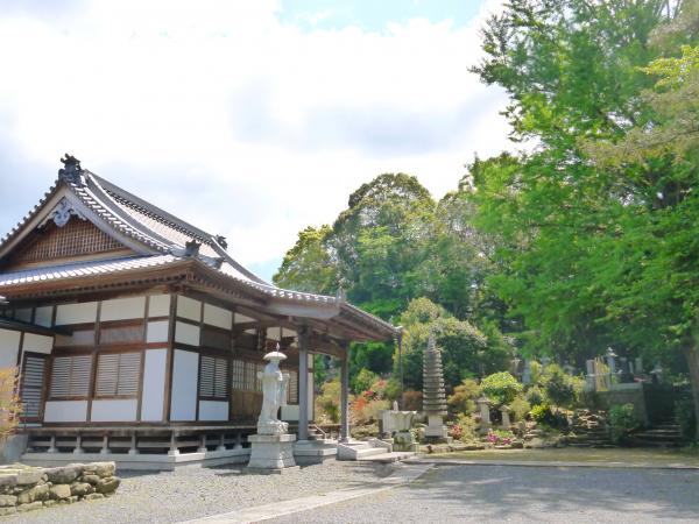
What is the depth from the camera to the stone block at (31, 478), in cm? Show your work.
Opposite edges: (17, 479), (43, 475)
Real size across the view ≈ 37.4 cm
Size in the image = √((43 - 17)² + (479 - 475)²) = 26 px
Focal length ≈ 530 px
Distance = focal length · real size / size in the image = 530 · 37.4 / 26 = 762.4 cm
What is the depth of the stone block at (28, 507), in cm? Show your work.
Opposite edges: (17, 509), (42, 504)
Real size across the view ≈ 36.4 cm
Size in the image = √((42 - 17)² + (509 - 504)²) = 25 px
Distance = focal length · real size / size in the image = 530 · 36.4 / 25 = 771.7 cm
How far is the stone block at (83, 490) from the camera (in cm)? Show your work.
Opposite edges: (70, 489), (93, 489)
Real size across the view ≈ 35.8 cm
Size in the image = 93 - 70 = 23 px
Distance = focal length · real size / size in the image = 530 · 35.8 / 23 = 825.0 cm
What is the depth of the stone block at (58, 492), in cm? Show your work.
Opposite edges: (49, 492), (71, 492)
Real size across the view ≈ 31.4 cm
Size in the image = 71 - 49 = 22 px
Distance = focal length · real size / size in the image = 530 · 31.4 / 22 = 756.5 cm
